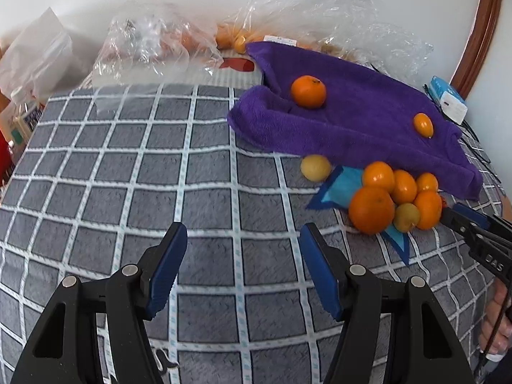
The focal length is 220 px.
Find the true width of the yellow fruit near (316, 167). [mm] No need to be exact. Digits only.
27

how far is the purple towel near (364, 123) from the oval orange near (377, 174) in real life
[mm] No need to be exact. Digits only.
108

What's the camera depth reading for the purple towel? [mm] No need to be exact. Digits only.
251

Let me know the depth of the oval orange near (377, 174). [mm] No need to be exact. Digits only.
170

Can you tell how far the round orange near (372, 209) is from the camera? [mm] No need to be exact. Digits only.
147

